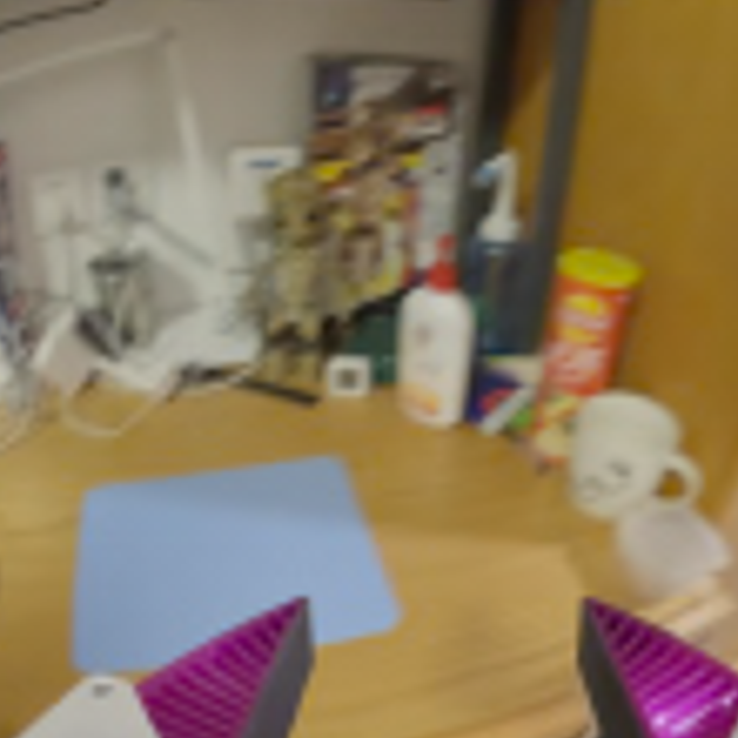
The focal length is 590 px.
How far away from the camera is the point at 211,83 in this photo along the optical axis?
0.67 metres

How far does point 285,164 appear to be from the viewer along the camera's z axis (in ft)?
2.31

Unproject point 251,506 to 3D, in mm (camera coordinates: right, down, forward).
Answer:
(-112, 128, 535)

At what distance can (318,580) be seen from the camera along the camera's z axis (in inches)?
18.25

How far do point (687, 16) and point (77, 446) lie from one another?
29.42 inches

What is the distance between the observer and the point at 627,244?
1.752ft

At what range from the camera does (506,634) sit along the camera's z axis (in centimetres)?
41.8

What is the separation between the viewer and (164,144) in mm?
696

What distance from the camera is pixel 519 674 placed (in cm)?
38.6

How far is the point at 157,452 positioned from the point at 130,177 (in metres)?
0.37

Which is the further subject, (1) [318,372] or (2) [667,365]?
(1) [318,372]

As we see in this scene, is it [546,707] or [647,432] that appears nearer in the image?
[546,707]

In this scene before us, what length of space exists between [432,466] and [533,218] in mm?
309

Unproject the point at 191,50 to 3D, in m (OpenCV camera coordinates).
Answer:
(-0.235, -0.399, 0.638)

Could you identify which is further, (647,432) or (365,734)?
(647,432)

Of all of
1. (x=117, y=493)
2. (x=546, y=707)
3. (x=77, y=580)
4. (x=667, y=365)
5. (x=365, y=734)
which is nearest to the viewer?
(x=365, y=734)

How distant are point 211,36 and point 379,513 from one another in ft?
1.96

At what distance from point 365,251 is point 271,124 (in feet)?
0.70

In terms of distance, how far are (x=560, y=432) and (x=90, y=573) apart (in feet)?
1.54

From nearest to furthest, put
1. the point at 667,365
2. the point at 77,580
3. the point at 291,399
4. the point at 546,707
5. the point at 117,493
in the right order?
the point at 546,707, the point at 77,580, the point at 667,365, the point at 117,493, the point at 291,399

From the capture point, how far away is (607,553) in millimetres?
481

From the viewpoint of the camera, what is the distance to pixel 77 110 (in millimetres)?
639

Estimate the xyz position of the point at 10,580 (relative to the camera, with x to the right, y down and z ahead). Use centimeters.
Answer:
(-33.6, 18.8, 43.5)
